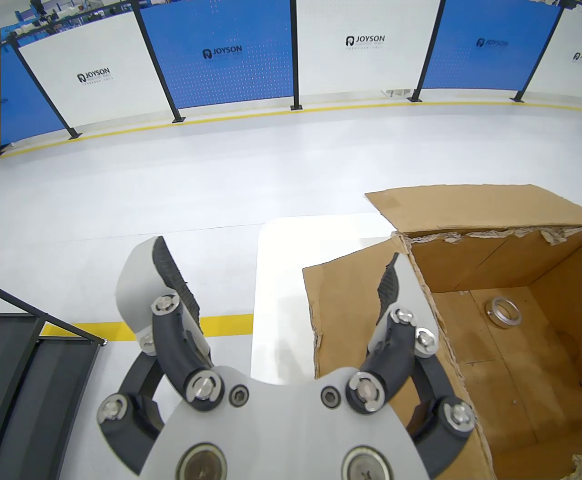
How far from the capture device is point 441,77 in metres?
2.381

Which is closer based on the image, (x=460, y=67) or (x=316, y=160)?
(x=316, y=160)

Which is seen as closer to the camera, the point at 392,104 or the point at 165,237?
the point at 165,237

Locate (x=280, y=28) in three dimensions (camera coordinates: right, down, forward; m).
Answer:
(-0.016, -2.109, 1.994)

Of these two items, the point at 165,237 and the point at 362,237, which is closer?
the point at 362,237

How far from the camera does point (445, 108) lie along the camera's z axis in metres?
2.426

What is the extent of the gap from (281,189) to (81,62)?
2571 millimetres

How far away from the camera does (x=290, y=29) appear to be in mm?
2004

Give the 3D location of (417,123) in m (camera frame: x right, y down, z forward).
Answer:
(1.410, -1.278, 2.200)

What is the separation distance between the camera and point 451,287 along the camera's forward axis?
344 millimetres

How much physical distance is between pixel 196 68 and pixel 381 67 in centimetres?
201.4

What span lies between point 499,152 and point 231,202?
240.7 centimetres

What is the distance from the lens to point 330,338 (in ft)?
0.729

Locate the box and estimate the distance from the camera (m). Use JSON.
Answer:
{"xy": [454, 205], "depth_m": 0.280}

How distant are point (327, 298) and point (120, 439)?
210mm

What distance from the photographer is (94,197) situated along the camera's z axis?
1686 mm

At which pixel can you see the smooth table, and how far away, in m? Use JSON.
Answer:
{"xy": [276, 318], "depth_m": 0.346}

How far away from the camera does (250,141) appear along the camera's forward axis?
2108 millimetres

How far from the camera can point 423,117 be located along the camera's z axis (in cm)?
228.0
